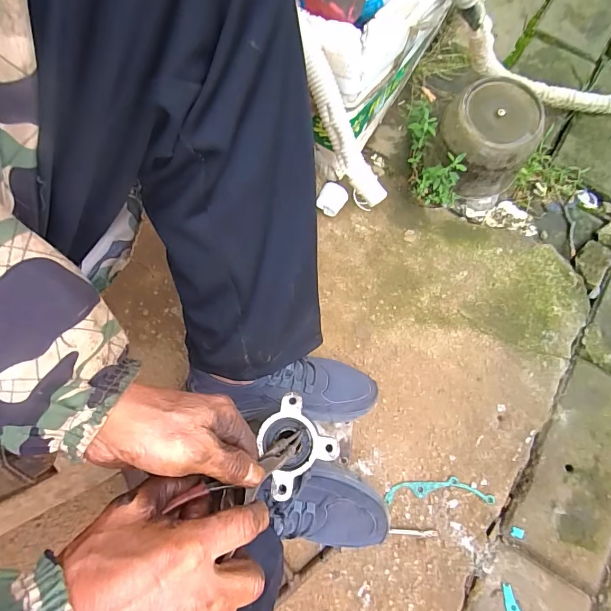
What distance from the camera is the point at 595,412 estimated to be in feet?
1.971

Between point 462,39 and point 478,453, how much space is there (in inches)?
31.18

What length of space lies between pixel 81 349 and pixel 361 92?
1.470 ft

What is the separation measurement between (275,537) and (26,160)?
410 mm

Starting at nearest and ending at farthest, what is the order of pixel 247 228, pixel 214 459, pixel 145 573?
pixel 145 573, pixel 214 459, pixel 247 228

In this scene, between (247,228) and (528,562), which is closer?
(247,228)

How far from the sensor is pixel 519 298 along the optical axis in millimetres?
642

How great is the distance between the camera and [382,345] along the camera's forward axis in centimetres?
62.7

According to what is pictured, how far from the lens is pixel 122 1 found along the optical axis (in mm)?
202

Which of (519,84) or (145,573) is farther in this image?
(519,84)

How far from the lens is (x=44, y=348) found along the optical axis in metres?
0.216

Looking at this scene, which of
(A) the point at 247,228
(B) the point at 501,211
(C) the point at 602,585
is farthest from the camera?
(B) the point at 501,211

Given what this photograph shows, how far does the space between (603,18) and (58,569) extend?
3.857 feet

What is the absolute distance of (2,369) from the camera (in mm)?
210

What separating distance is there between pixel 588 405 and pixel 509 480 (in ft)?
0.561

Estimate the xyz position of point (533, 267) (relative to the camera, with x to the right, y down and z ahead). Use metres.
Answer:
(0.378, -0.063, 0.656)

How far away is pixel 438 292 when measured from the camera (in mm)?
645

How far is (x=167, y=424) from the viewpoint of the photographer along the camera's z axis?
256 mm

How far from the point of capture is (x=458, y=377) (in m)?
0.614

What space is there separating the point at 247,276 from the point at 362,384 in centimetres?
27.3

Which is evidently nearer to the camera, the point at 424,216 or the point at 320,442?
the point at 320,442

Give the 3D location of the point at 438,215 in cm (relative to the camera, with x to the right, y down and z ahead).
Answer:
(23.2, -15.7, 68.7)

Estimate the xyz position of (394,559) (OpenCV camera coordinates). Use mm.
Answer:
(123, 352, 547)
